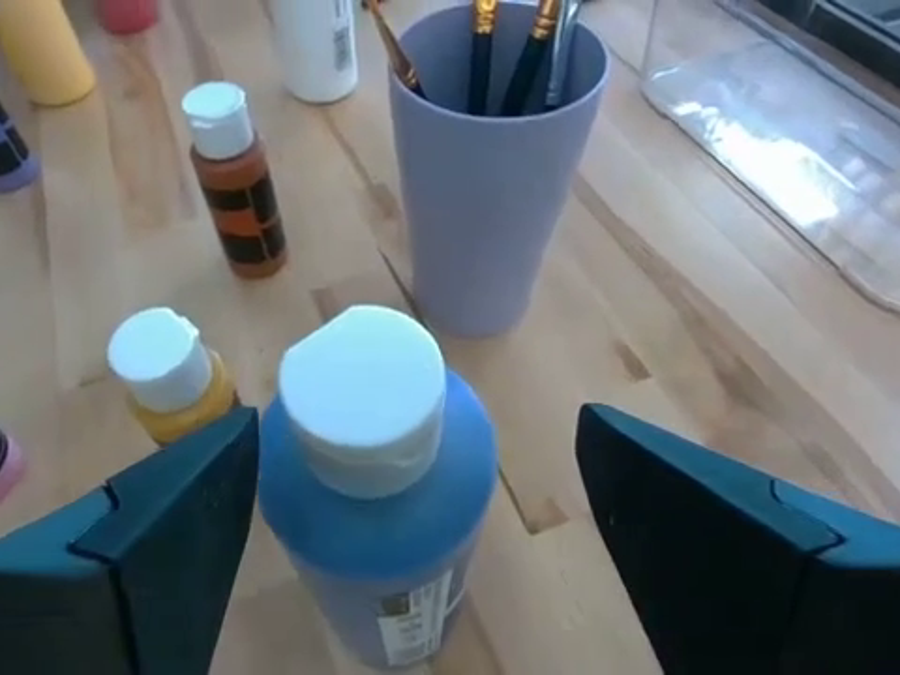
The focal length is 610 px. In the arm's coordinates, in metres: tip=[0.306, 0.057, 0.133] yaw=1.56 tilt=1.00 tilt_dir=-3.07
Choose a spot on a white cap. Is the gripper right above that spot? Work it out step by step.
White cap: pixel (375, 492)
Going straight down, the gripper lands at: (432, 435)
Gap right in the picture ≈ -0.009 m
Gap up in the picture ≈ -0.013 m
Picture right, in the arm's axes = (cos(yaw), sin(yaw)) = (cos(1.56), sin(1.56)) = (0.011, 1.000)
Picture up, in the arm's axes = (-sin(yaw), cos(yaw)) = (-1.000, 0.011)
Move = gap right · picture right + gap up · picture up = -0.009 · (0.011, 1.000) + (-0.013) · (-1.000, 0.011) = (0.013, -0.009) m
Goal = tip + move = (0.306, 0.057) + (0.013, -0.009) = (0.319, 0.048) m
Length of the move = √(0.013² + (-0.009)²) = 0.016 m
Lined up (within 0.02 m)? 0.016 < 0.02, so yes
